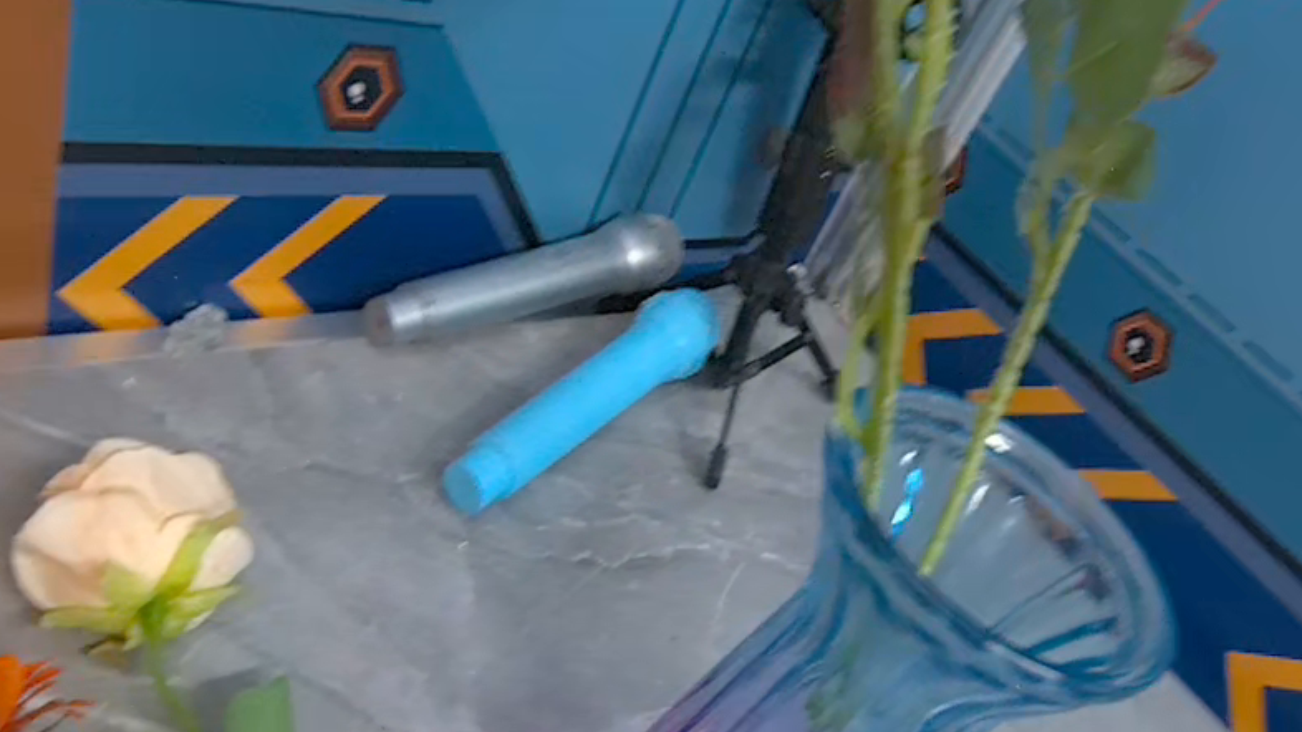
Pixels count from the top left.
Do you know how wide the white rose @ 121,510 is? 4.9cm
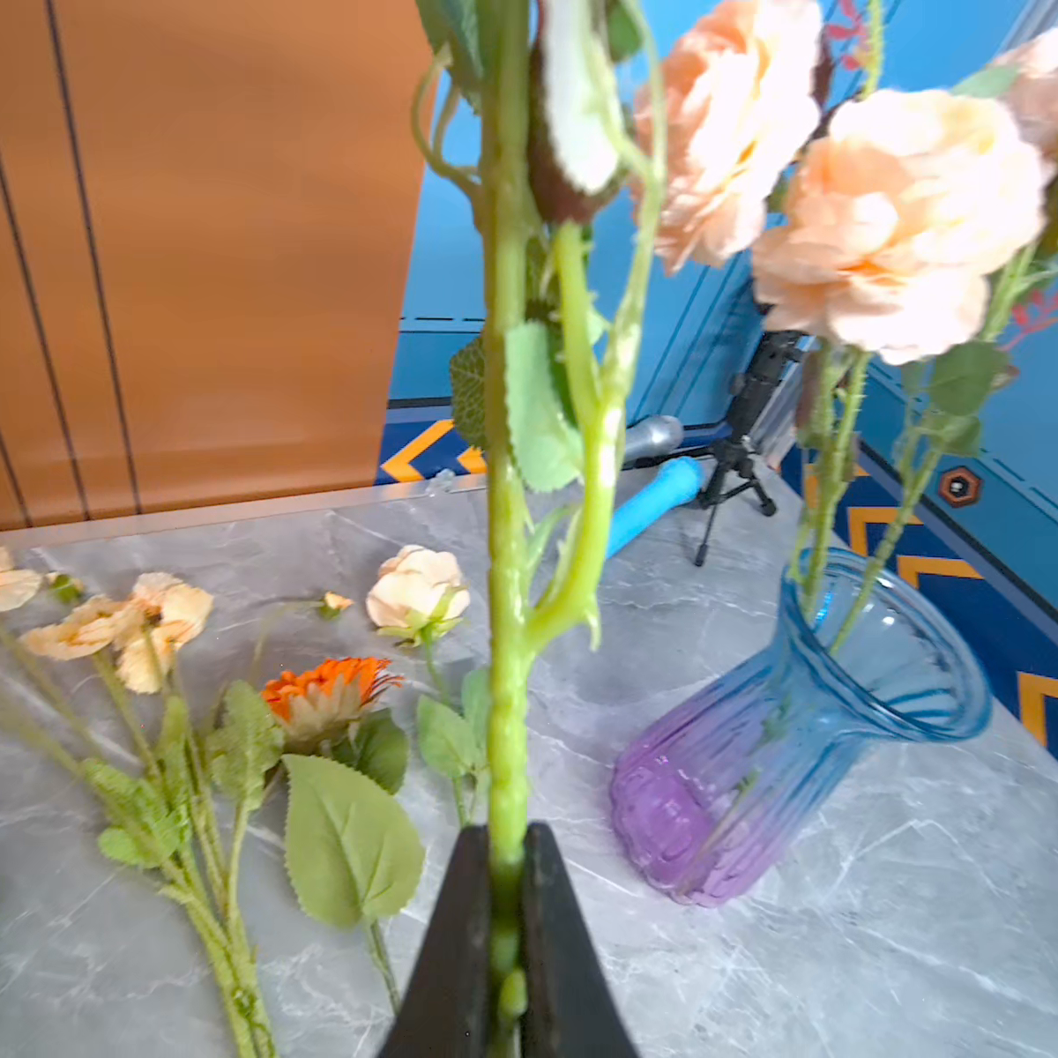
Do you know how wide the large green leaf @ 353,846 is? 7.3cm
